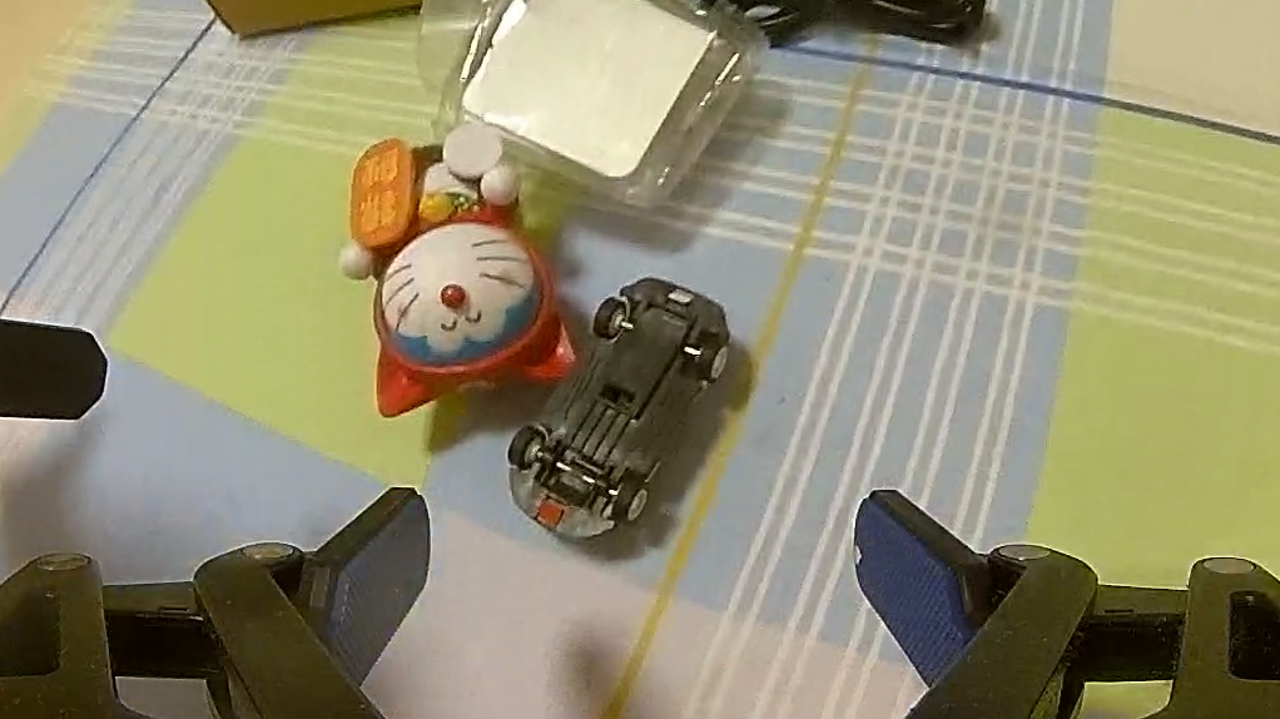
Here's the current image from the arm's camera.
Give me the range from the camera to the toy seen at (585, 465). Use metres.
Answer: 0.21 metres
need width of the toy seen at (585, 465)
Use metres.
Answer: 0.03 metres
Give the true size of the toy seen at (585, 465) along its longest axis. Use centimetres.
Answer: 7 centimetres
